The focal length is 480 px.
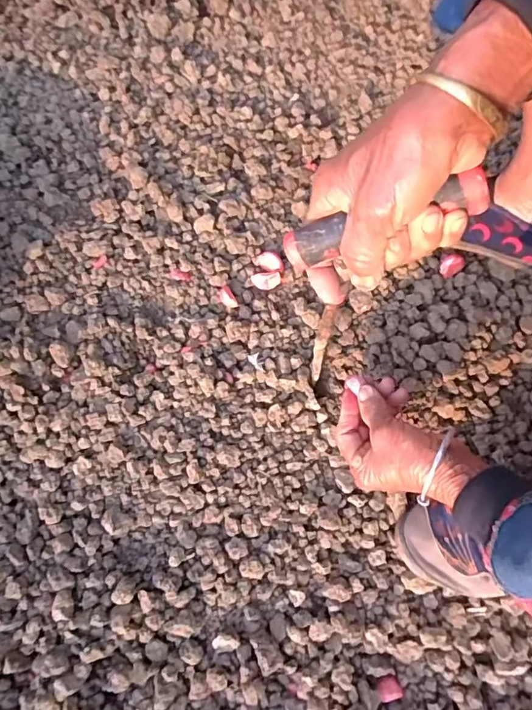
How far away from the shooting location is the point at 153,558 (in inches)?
18.43

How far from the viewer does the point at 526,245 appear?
470 mm

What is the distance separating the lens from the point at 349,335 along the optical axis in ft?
1.706

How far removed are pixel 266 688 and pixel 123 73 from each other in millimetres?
718

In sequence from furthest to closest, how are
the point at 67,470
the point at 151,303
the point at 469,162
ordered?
1. the point at 151,303
2. the point at 67,470
3. the point at 469,162

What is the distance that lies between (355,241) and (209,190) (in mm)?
349

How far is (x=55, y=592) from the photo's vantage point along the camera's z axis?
1.466 feet

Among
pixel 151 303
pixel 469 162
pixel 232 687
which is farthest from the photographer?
pixel 151 303

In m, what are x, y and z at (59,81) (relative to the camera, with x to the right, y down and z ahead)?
(-0.272, -0.362, 0.639)

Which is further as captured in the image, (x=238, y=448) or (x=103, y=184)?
(x=103, y=184)

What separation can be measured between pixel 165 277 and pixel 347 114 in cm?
30.7

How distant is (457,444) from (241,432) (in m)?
0.210

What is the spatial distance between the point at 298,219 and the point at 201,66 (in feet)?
0.834

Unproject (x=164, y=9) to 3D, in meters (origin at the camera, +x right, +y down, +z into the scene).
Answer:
(-0.142, -0.482, 0.675)

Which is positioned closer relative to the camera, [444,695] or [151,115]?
[444,695]

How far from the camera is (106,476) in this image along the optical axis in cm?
49.0

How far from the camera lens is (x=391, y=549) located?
0.465 m

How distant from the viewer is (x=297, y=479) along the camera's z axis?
482mm

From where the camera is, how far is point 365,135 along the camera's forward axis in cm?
25.5

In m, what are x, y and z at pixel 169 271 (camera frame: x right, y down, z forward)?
(-0.109, -0.095, 0.549)

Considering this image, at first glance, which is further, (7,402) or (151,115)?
(151,115)

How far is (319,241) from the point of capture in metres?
0.292

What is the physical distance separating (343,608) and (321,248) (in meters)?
0.336
